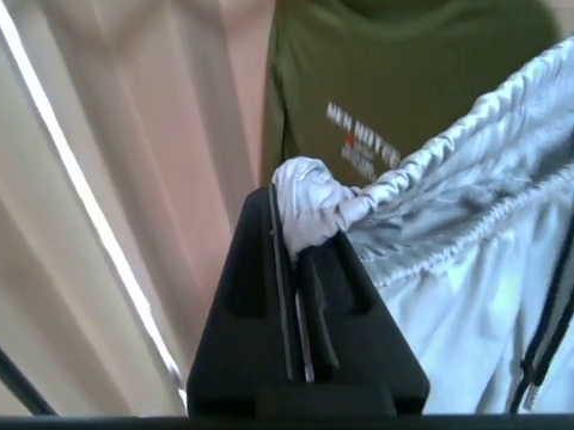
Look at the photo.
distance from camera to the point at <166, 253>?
roughly 69.1 centimeters
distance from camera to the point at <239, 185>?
roughly 67.2 centimeters
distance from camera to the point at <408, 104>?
roughly 42.7 centimeters
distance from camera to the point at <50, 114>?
roughly 45.6 centimeters
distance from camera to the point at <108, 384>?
roughly 83.5 centimeters
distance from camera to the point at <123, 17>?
roughly 47.4 centimeters
